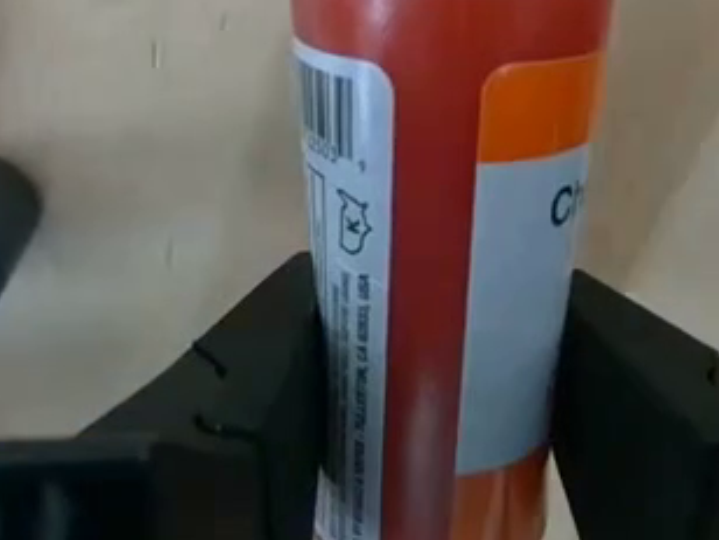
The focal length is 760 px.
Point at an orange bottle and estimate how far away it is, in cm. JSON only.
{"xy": [447, 155], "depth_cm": 7.2}
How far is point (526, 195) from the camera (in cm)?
7.5
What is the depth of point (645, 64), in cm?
13.1
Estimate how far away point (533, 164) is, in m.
0.074
